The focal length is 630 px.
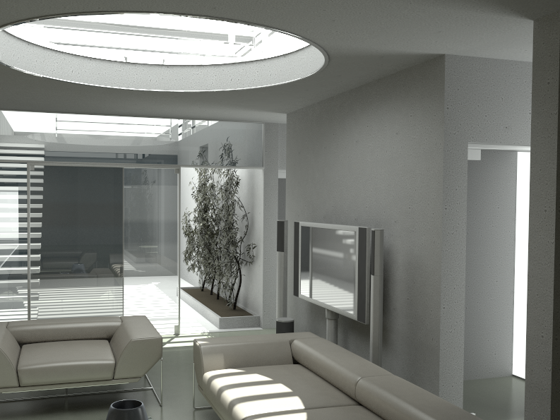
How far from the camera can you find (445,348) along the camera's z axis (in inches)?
175

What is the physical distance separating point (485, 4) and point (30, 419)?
13.8ft

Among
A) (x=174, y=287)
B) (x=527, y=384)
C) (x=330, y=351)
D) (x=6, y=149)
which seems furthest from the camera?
(x=174, y=287)

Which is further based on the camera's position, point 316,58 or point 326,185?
point 326,185

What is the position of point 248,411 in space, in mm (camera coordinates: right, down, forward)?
(-186, 1202, 3710)

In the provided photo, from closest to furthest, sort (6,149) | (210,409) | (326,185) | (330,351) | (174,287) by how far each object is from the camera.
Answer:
1. (330,351)
2. (210,409)
3. (326,185)
4. (6,149)
5. (174,287)

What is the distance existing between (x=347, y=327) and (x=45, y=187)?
388 centimetres

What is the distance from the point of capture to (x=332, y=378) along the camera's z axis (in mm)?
4192

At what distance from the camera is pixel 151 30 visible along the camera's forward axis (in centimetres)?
481

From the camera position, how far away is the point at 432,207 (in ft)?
14.9

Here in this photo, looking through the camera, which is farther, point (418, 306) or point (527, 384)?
point (418, 306)

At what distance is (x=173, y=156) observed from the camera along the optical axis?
7.76 metres

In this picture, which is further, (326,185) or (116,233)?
(116,233)

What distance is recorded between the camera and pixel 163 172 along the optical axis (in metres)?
7.68

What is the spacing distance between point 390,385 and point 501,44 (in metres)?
2.30

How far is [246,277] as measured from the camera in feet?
29.1

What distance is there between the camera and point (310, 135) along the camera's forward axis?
22.0 ft

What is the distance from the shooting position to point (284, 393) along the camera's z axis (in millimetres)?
4017

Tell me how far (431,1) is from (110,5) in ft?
5.52

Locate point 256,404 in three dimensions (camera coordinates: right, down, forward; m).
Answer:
(-0.14, 1.19, 3.80)

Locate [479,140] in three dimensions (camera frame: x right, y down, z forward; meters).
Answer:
(1.42, -0.49, 4.52)

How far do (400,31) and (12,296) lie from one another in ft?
18.0

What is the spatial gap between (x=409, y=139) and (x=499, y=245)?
105cm
